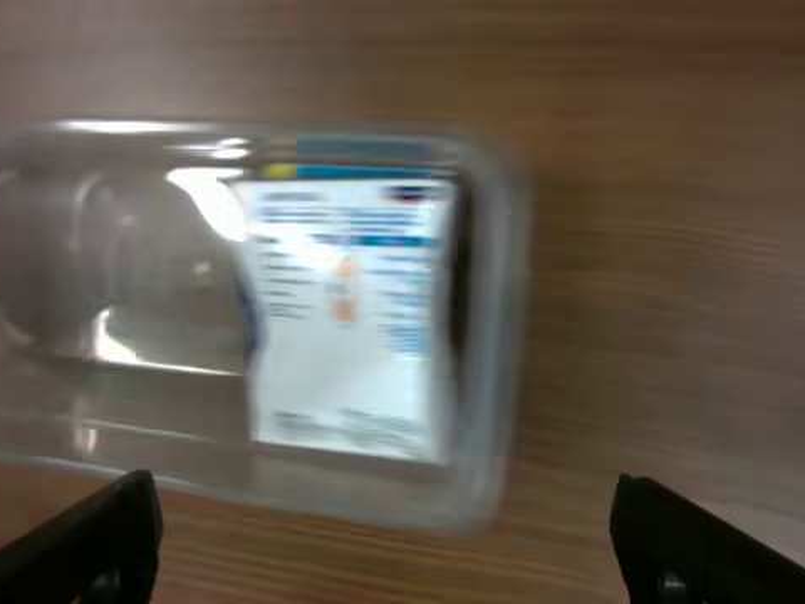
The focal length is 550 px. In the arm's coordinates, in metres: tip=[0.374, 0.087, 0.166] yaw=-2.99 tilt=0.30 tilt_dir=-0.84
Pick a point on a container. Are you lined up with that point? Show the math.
Container: at (71, 301)
Where the gripper would land: (450, 344)
Gap right in the image ≈ -0.227 m
Gap up in the image ≈ -0.007 m, after correcting for the viewing angle (in raw pixels, the point is above the landing spot)
Image right, in the arm's axes = (cos(yaw), sin(yaw)) = (cos(-2.99), sin(-2.99)) = (-0.989, -0.151)
Image up, in the arm's axes = (-sin(yaw), cos(yaw)) = (0.151, -0.989)
Move = gap right * image right + gap up * image up = -0.227 * (-0.989, -0.151) + (-0.007) * (0.151, -0.989) = (0.223, 0.041) m
New position = tip + move = (0.374, 0.087) + (0.223, 0.041) = (0.597, 0.128) m
Distance to move = sqrt(0.223^2 + 0.041^2) = 0.227 m
Lined up (within 0.02 m)? 0.227 >= 0.02, so no
